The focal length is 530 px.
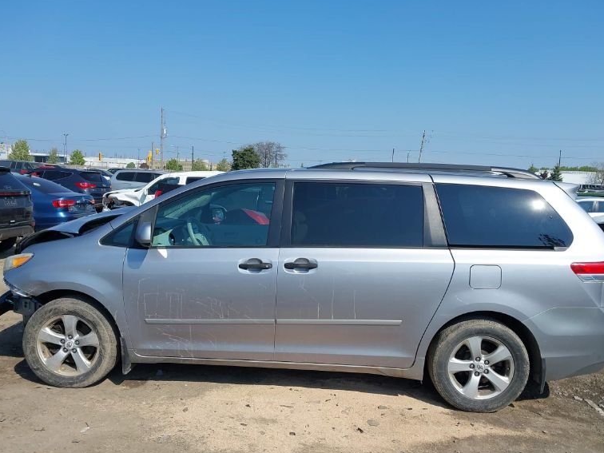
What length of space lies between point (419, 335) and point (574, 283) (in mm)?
1223

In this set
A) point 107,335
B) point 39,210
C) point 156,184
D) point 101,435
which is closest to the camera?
point 101,435

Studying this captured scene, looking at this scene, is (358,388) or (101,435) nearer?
(101,435)

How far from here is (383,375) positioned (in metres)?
4.64

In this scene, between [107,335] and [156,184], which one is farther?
[156,184]

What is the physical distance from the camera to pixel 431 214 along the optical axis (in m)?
4.12

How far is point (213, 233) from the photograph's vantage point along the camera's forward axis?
433 centimetres

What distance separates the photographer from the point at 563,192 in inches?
166

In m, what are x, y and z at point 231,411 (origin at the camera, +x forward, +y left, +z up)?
(4.00, 0.54, -1.41)

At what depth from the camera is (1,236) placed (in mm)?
8908

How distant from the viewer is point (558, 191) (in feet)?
13.8

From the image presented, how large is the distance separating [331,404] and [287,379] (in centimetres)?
59

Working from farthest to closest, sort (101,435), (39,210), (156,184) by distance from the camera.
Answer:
1. (156,184)
2. (39,210)
3. (101,435)

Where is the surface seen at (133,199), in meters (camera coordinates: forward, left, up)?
(15.22, 4.86, 0.78)

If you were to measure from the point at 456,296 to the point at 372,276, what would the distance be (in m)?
0.65

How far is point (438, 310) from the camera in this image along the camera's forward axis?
13.0 ft

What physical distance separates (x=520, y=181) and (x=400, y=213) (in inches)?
40.6

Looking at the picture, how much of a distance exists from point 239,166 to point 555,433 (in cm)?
4033

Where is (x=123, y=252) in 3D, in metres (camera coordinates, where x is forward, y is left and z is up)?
(4.24, 1.43, -0.21)

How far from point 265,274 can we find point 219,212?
818mm

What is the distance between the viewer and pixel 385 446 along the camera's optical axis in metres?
3.55

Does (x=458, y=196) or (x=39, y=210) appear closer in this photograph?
(x=458, y=196)

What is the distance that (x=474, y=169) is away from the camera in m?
4.58
